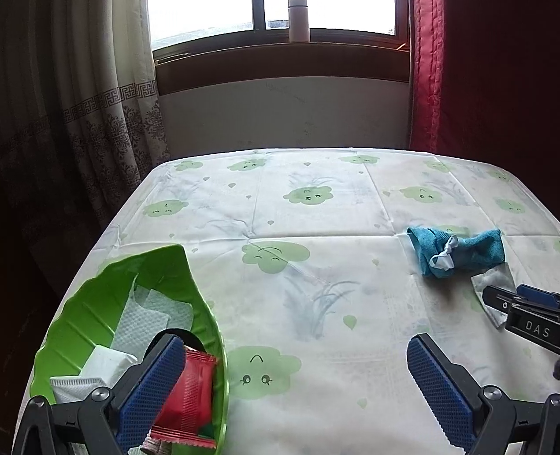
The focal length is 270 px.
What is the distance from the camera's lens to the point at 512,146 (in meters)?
0.517

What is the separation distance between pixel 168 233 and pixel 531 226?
0.531m

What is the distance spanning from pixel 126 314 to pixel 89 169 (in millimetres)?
813

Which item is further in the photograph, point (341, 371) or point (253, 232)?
point (253, 232)

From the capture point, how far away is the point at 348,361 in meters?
0.181

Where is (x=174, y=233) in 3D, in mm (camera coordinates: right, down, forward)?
(-130, 5, 320)

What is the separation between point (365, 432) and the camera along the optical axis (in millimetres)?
136

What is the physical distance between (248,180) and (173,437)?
1.158 feet

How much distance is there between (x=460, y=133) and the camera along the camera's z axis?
54.6cm

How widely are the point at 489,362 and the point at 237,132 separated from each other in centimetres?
86.6

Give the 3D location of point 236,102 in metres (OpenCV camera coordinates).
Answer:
(-0.141, -0.397, 0.791)

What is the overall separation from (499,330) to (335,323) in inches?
6.43

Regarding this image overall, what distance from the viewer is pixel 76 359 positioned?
0.167 m

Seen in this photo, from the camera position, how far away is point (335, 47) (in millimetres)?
688

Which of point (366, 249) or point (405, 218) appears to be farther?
point (405, 218)

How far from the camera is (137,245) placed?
1.003 ft

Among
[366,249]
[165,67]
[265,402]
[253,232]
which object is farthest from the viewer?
[165,67]

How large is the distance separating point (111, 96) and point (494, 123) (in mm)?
1021

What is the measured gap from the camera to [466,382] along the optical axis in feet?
0.202

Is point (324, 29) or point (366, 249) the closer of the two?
point (366, 249)

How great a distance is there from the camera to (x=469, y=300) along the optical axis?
209 mm

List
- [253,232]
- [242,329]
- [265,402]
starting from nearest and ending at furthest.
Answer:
[265,402] → [242,329] → [253,232]

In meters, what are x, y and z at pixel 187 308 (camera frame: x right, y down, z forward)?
(-0.079, 0.066, 0.211)
